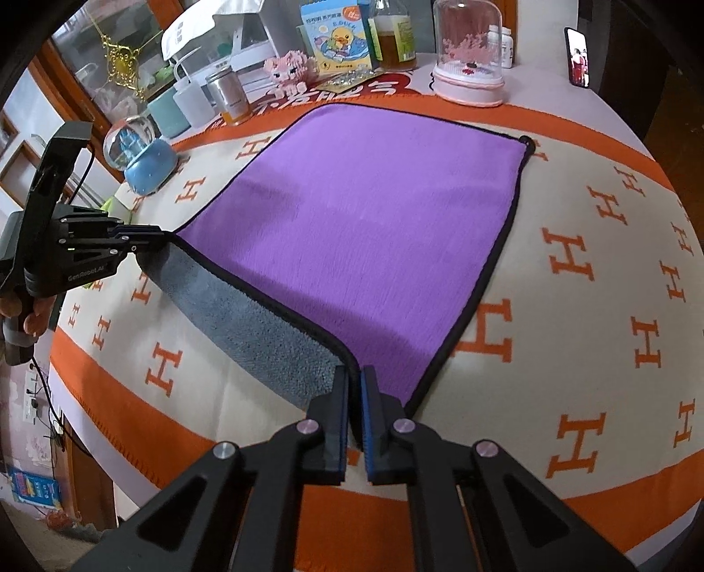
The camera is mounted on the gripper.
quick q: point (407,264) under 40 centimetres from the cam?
Yes

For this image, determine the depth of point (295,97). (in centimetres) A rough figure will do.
36 centimetres

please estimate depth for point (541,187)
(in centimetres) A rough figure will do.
20 centimetres

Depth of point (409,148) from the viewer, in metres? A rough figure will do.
0.24 metres

